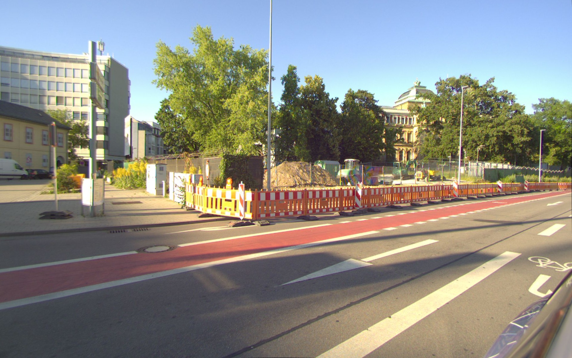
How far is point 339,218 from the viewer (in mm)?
10814

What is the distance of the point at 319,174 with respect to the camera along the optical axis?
26.3m

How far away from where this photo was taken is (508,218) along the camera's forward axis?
35.1 feet

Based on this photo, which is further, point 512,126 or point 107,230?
point 512,126

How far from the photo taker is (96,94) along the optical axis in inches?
354

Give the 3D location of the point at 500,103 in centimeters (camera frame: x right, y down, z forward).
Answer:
(4964, -1590, 6741)

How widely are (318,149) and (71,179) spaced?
121ft

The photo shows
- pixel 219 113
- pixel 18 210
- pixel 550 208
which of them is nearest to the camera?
pixel 18 210

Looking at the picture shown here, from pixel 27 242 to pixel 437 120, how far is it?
82.1m

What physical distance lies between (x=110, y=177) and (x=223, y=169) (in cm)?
2181

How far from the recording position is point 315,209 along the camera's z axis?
453 inches

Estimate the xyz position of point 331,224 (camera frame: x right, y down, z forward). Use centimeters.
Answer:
(159, 150, 949)

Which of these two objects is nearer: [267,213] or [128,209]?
[267,213]

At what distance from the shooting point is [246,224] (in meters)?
9.37

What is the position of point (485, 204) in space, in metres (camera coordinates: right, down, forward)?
(11.24, 1.53, 16.35)

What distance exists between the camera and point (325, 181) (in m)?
25.8

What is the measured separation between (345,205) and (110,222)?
33.9ft

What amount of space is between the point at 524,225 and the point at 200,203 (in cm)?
1079

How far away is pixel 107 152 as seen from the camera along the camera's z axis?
72.1 m

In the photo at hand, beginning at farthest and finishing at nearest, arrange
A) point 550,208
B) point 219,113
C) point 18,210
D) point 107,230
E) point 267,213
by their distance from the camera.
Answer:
point 219,113
point 550,208
point 18,210
point 267,213
point 107,230

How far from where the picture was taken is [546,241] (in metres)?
6.87

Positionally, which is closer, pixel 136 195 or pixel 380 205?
pixel 380 205

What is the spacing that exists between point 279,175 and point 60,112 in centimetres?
5895
